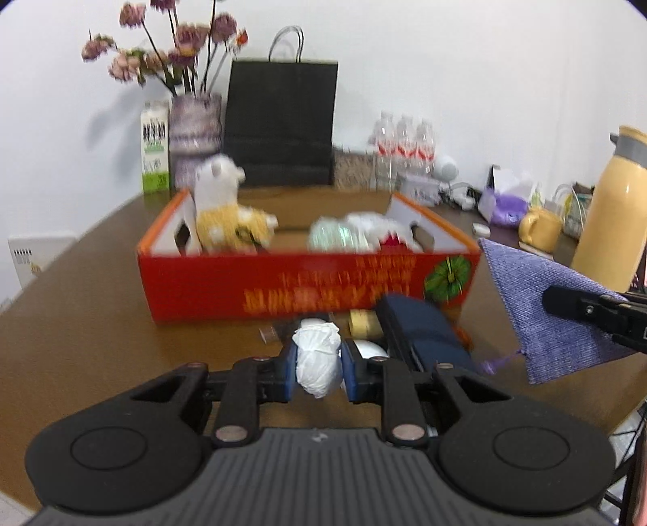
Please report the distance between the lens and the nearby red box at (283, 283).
Its depth is about 248 mm.
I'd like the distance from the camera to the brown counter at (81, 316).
236 mm.
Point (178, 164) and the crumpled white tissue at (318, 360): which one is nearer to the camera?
The crumpled white tissue at (318, 360) is nearer the lens.
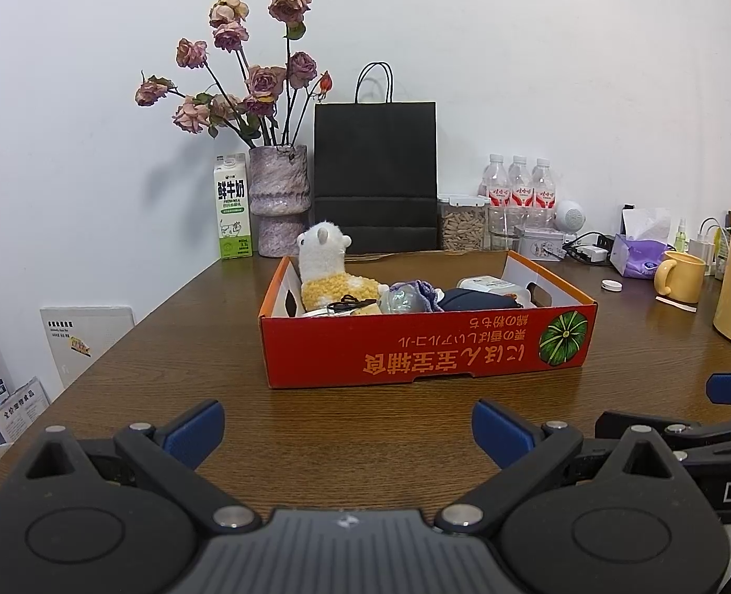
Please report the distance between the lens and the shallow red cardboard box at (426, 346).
Its depth is about 340 mm.
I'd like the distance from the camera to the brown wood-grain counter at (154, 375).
365 mm.
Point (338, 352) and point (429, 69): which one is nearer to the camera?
Point (338, 352) is nearer the lens.
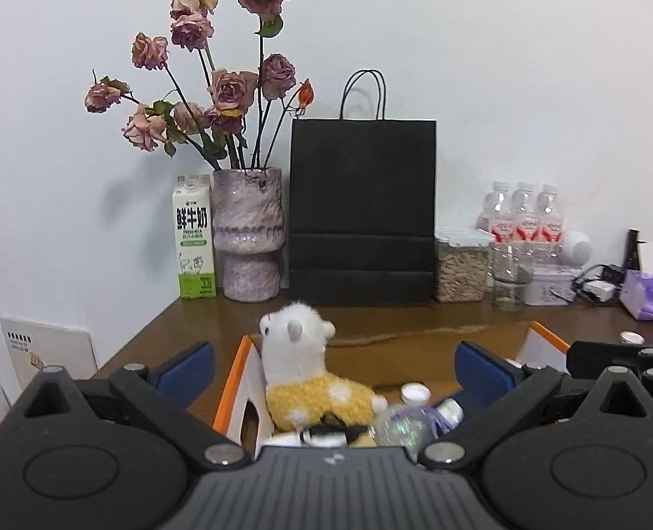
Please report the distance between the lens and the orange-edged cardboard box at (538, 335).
Its depth is about 378 mm.
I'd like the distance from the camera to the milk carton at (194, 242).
678 mm.
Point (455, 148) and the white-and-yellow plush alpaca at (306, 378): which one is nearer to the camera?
The white-and-yellow plush alpaca at (306, 378) is nearer the lens.
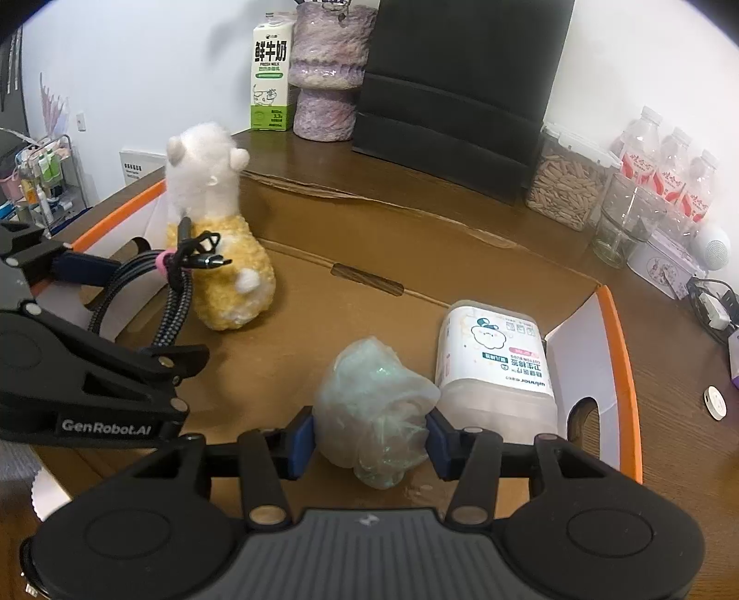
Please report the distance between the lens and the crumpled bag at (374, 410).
Its depth is about 122 mm.
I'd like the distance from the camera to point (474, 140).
387 mm.
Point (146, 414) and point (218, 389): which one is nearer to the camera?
Point (146, 414) is nearer the lens.
